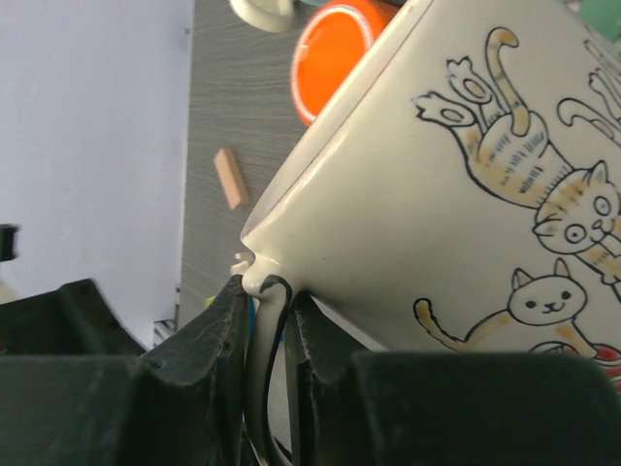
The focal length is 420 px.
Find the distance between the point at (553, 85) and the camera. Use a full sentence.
Seen from the camera, the point at (553, 85) lies at a depth of 0.119 m.
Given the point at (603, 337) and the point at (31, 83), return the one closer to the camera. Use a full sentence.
Of the point at (603, 337) and the point at (31, 83), the one in front from the camera's view is the point at (603, 337).
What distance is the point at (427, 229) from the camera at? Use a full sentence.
From the viewpoint of this photo, the point at (427, 229) is 0.116 m away.
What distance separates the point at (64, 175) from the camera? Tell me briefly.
The point at (64, 175) is at a depth of 0.570 m.
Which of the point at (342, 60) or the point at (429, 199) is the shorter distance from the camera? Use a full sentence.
Of the two, the point at (342, 60) and the point at (429, 199), the one nearest the camera is the point at (429, 199).
